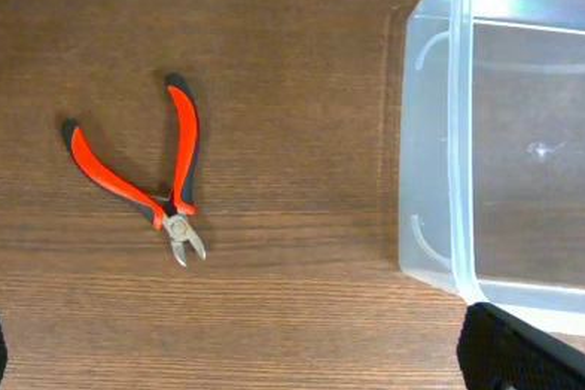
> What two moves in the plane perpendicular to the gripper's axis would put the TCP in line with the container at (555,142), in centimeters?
right: 19.6 and down: 4.7
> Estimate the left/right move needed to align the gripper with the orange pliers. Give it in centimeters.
left: 3.8
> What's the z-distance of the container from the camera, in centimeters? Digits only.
29.4
